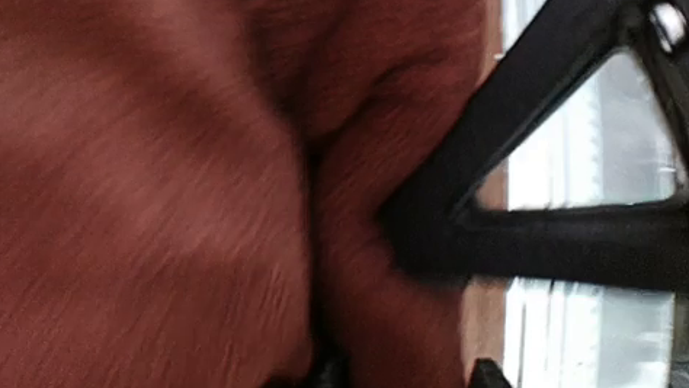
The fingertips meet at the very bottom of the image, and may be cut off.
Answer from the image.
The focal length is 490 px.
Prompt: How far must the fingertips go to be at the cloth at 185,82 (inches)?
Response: 3

